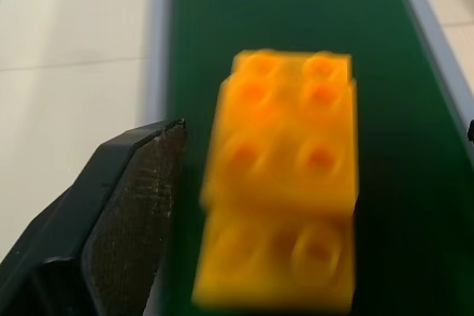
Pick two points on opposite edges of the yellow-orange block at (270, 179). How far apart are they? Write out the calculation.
Real size: about 3.1 cm
Edge pixels: (206, 176), (357, 184)
Apparent size = sqrt((357 - 206)^2 + (184 - 176)^2) = 151 px
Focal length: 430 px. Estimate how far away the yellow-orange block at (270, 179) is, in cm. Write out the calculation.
Distance = focal length * real size / apparent size = 430 * 3.1 / 151 = 8.8 cm
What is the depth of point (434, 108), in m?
0.116
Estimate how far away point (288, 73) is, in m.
0.107
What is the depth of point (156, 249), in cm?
8.2
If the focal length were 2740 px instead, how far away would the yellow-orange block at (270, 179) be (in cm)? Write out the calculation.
Distance = focal length * real size / apparent size = 2740 * 3.1 / 151 = 56.3 cm
